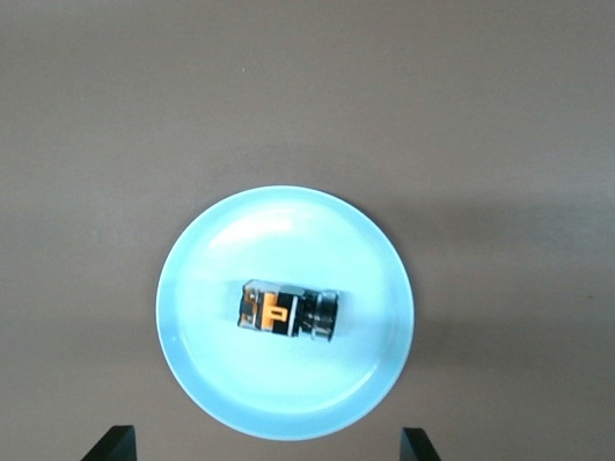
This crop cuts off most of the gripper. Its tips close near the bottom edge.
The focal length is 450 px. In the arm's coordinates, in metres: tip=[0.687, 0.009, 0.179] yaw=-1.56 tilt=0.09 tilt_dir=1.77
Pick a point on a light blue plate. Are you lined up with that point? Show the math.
Light blue plate: at (273, 387)
Where the gripper would land: (303, 342)
Offset right in the image: about -0.023 m
Offset up in the image: about -0.036 m
Image right, in the arm's axes = (cos(yaw), sin(yaw)) = (cos(-1.56), sin(-1.56)) = (0.011, -1.000)
Image up, in the arm's axes = (-sin(yaw), cos(yaw)) = (1.000, 0.011)
Move = offset right * image right + offset up * image up = -0.023 * (0.011, -1.000) + (-0.036) * (1.000, 0.011) = (-0.036, 0.023) m
New position = tip + move = (0.687, 0.009) + (-0.036, 0.023) = (0.651, 0.032) m
Distance to move = sqrt((-0.036)^2 + 0.023^2) = 0.043 m
Lined up (within 0.02 m)? 0.043 >= 0.02, so no
